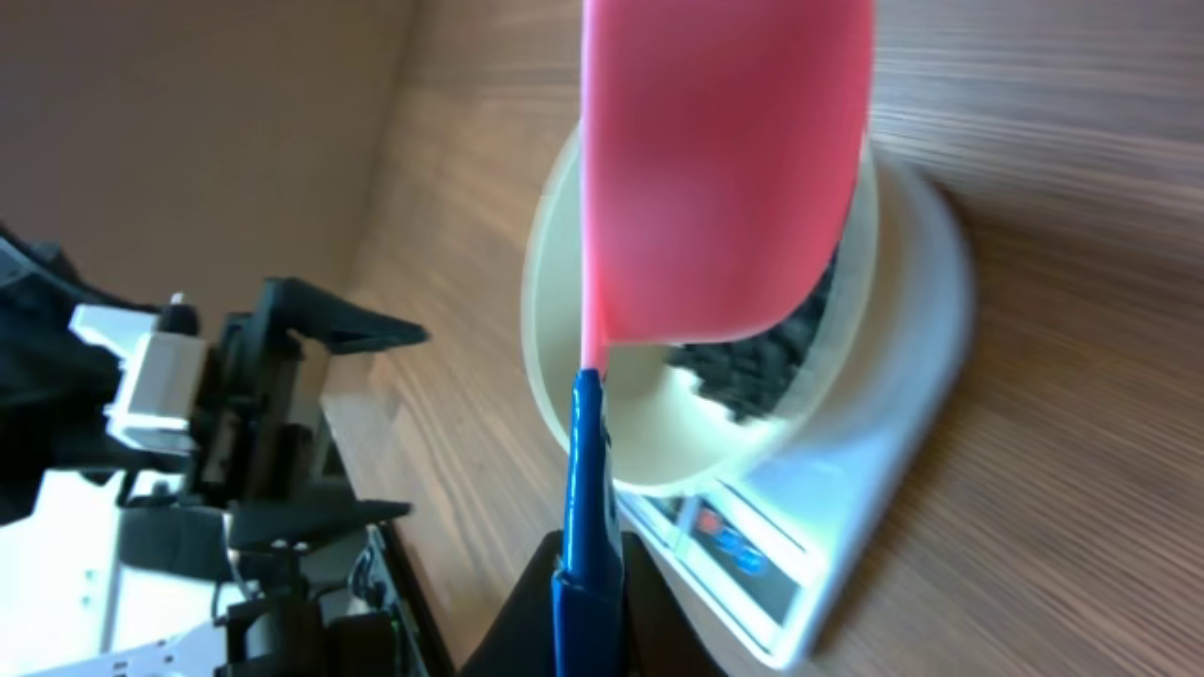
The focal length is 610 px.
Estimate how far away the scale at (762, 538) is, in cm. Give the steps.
Physical size: about 19.7 cm
Edges: (700, 594), (962, 242)
Size in the image = sqrt((962 - 700)^2 + (594 - 242)^2) = 439 px
Distance from the camera = focal length * physical size / size in the image = 610 * 19.7 / 439 = 27.4 cm
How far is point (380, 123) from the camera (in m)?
0.880
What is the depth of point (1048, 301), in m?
0.213
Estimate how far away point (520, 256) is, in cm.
51.9
